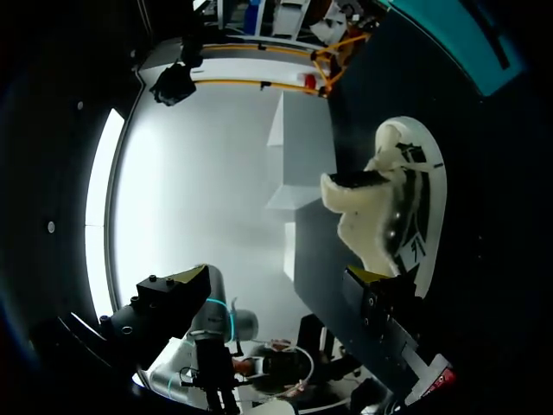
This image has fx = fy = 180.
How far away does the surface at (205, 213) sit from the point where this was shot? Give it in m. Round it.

~1.6 meters

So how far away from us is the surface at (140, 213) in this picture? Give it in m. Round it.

~1.5 meters

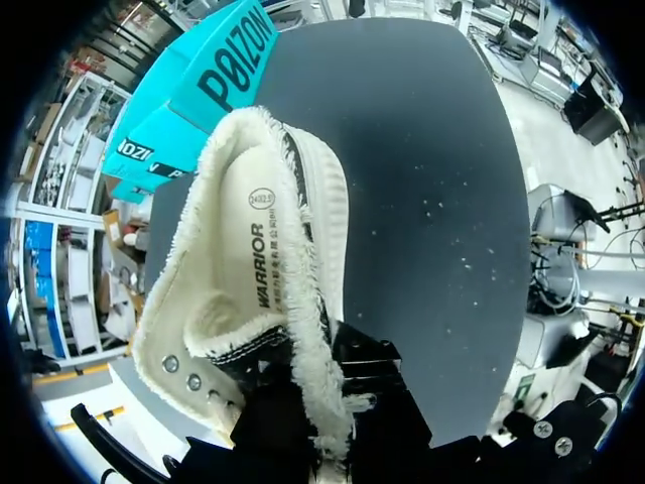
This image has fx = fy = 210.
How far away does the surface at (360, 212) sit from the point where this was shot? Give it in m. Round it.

~0.2 meters

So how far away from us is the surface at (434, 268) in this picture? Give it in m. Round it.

~0.2 meters

